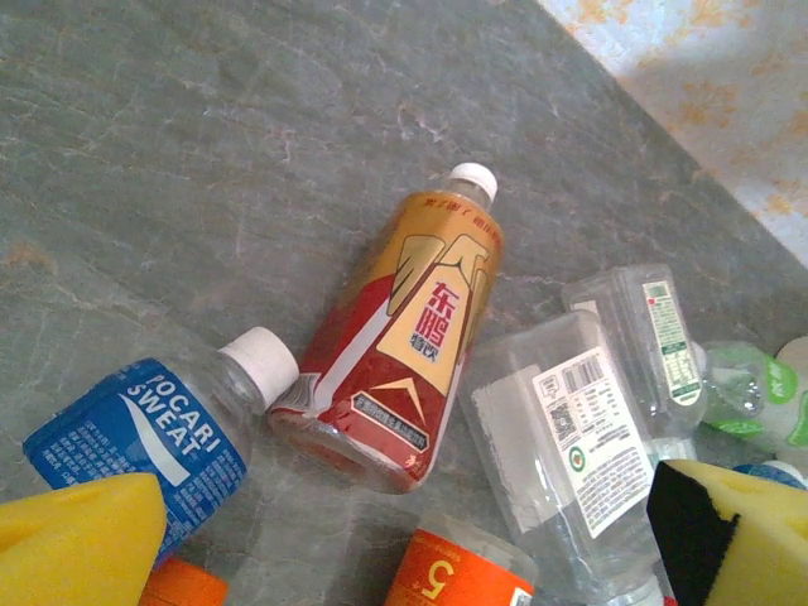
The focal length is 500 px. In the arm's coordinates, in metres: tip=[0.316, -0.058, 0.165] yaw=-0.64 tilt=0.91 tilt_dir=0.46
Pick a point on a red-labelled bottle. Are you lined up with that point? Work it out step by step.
Red-labelled bottle: at (366, 409)
Spot straight below the gripper: (234, 481)
Error right in the image: about 0.034 m
Error up in the image: about 0.026 m
Image right, in the arm's axes = (cos(yaw), sin(yaw)) = (cos(-0.64), sin(-0.64)) = (0.802, -0.597)
Image up, in the arm's axes = (-sin(yaw), cos(yaw)) = (0.597, 0.802)
Move = error right * image right + error up * image up = 0.034 * (0.802, -0.597) + 0.026 * (0.597, 0.802) = (0.043, 0.001) m
Goal = tip + move = (0.316, -0.058) + (0.043, 0.001) = (0.359, -0.057) m
Length of the move = sqrt(0.043^2 + 0.001^2) = 0.043 m
Lined up (within 0.02 m)? 0.043 >= 0.02, so no
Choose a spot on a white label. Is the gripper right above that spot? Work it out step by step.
White label: at (601, 451)
Spot straight below the gripper: (234, 481)
Error right in the image: about 0.178 m
Error up in the image: about 0.014 m
Image right, in the arm's axes = (cos(yaw), sin(yaw)) = (cos(-0.64), sin(-0.64)) = (0.802, -0.597)
Image up, in the arm's axes = (-sin(yaw), cos(yaw)) = (0.597, 0.802)
Move = error right * image right + error up * image up = 0.178 * (0.802, -0.597) + 0.014 * (0.597, 0.802) = (0.151, -0.095) m
Goal = tip + move = (0.316, -0.058) + (0.151, -0.095) = (0.467, -0.153) m
Length of the move = sqrt(0.151^2 + (-0.095)^2) = 0.178 m
Lined up (within 0.02 m)? 0.178 >= 0.02, so no
